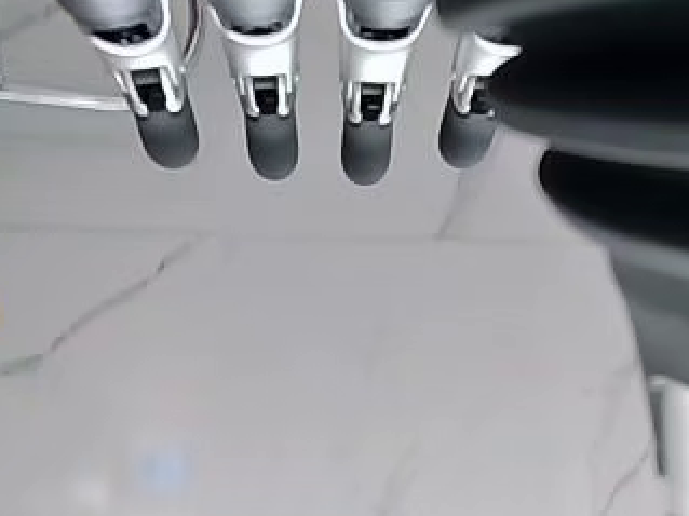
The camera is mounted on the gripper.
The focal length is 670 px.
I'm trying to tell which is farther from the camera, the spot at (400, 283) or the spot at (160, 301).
the spot at (400, 283)
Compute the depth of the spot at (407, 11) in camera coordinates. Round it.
~11 cm
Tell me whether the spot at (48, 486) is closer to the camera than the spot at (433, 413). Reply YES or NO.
YES
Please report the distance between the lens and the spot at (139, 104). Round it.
~14 cm
